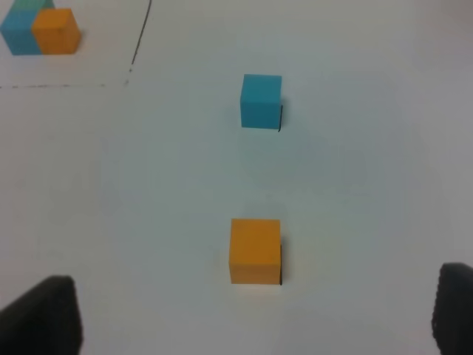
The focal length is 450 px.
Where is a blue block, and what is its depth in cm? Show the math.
Location: (260, 100)
Endpoints: (259, 128), (262, 75)
Size in pixels = sqrt((262 - 259)**2 + (128 - 75)**2) = 53 px
Physical size ~ 5.7 cm
Distance from the camera = focal length * physical size / size in pixels = 450 * 5.7 / 53 = 48.4 cm
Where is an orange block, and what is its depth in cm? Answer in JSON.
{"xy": [256, 249], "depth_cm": 35.9}
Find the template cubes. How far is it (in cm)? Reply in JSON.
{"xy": [41, 32], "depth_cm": 55.5}
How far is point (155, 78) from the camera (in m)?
0.55
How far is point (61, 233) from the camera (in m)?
0.41
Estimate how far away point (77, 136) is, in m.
0.49
